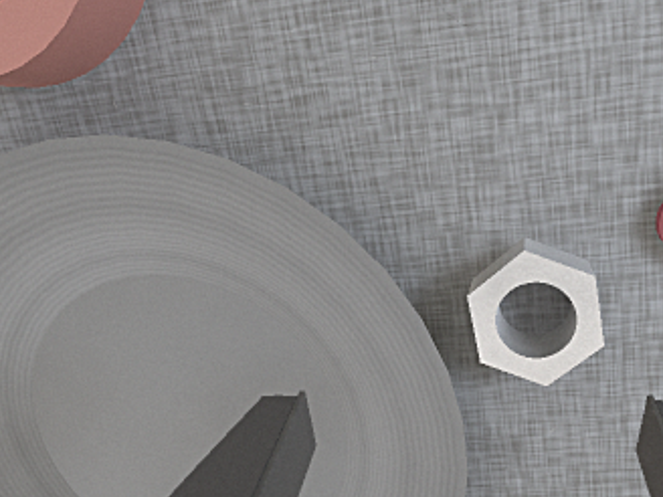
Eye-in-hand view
The z-distance from the camera to the nut located at (552, 344) is 16.1 cm.
The z-distance from the camera to the plate located at (142, 358) is 22.5 cm.
The z-distance from the camera to pixel (425, 146) is 17.5 cm.
The z-distance from the camera to pixel (581, 348) is 15.1 cm.
The z-distance from the camera to pixel (413, 368) is 17.7 cm.
The z-distance from the camera to pixel (538, 15) is 15.6 cm.
